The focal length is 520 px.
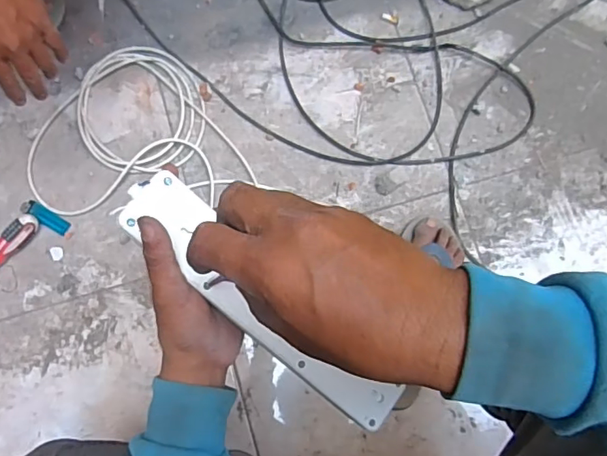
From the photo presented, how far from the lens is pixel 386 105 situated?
33.19 inches

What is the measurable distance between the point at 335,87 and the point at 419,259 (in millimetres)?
654

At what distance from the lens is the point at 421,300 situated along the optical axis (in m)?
0.22

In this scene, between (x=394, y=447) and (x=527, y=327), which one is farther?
(x=394, y=447)

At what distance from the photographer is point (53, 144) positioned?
816mm

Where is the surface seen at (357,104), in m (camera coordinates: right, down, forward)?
(0.086, -0.195, 0.842)

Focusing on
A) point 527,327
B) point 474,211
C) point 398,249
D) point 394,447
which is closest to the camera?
point 527,327

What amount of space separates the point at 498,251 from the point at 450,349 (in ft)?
2.03

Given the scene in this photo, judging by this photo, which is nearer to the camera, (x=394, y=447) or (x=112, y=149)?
(x=394, y=447)

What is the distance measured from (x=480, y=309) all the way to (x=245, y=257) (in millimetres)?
103

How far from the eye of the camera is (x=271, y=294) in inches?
8.92

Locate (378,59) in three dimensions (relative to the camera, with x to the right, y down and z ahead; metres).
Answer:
(0.120, -0.272, 0.861)

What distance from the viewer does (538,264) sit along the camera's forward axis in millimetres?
783

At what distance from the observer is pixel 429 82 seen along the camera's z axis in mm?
851

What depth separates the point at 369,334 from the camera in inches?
8.67

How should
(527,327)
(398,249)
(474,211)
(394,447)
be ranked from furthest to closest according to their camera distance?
(474,211) → (394,447) → (398,249) → (527,327)

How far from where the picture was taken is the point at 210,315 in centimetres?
38.7

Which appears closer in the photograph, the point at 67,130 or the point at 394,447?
the point at 394,447

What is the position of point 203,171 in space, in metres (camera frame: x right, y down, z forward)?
(-0.157, -0.087, 0.809)

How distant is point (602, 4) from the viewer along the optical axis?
0.89 metres

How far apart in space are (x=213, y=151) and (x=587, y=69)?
24.05 inches

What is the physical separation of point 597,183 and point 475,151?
0.19 m

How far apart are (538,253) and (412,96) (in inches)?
12.28
